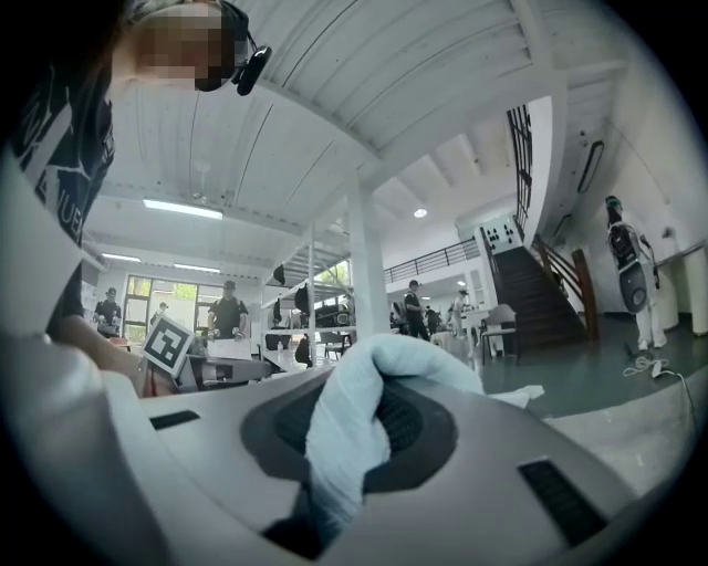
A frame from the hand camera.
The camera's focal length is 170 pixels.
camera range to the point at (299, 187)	202.5 centimetres
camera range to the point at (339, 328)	147.0 centimetres
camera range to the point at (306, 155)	156.9 centimetres
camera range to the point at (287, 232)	267.9 centimetres
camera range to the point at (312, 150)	152.4 centimetres
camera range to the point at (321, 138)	139.4 centimetres
